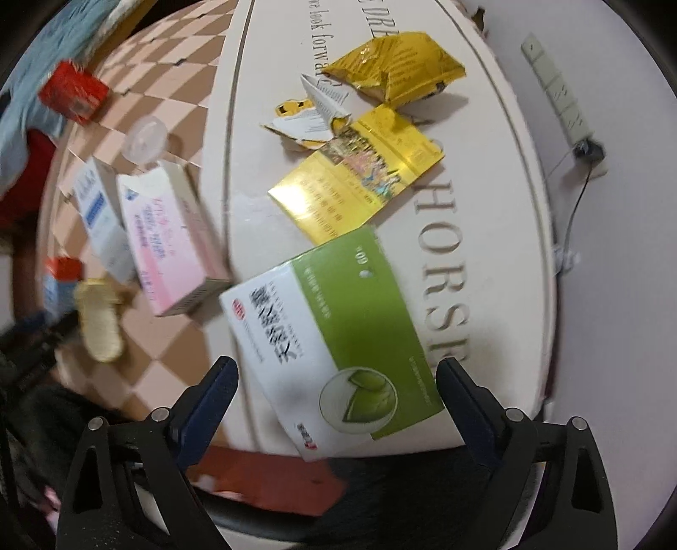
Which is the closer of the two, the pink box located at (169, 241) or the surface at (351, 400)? surface at (351, 400)
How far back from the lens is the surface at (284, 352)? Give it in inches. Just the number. 4.0
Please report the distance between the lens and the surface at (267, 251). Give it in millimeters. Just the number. 161
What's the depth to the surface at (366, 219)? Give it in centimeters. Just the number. 14.6
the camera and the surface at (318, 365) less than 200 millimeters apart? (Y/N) Y.
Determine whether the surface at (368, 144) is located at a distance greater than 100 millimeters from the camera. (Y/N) Y.
